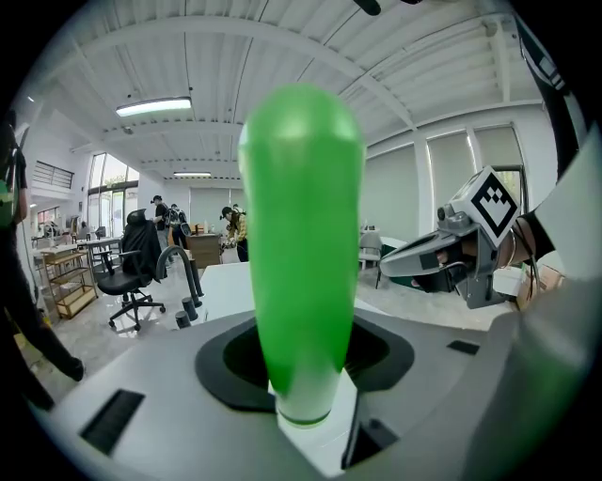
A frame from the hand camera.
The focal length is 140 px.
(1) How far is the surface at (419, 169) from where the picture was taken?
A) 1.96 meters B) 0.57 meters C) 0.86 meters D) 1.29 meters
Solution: A
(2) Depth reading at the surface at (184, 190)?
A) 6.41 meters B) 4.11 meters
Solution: B
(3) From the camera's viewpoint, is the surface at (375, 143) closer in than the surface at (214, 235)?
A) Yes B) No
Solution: B
